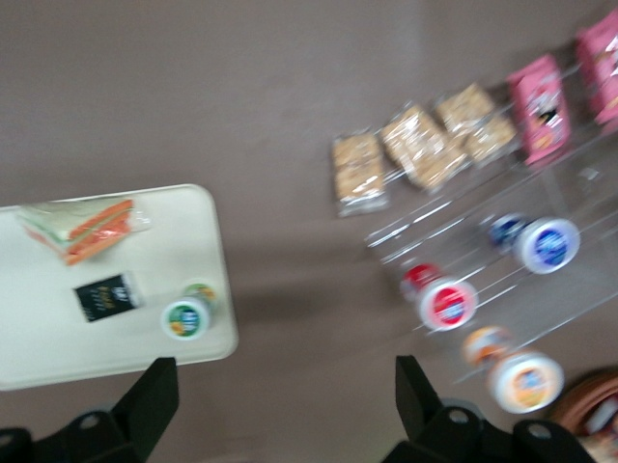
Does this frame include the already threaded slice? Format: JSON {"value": false}
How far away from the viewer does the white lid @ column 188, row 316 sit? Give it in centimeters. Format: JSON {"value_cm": 47.3}
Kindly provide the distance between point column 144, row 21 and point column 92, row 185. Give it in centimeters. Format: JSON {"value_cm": 23.5}
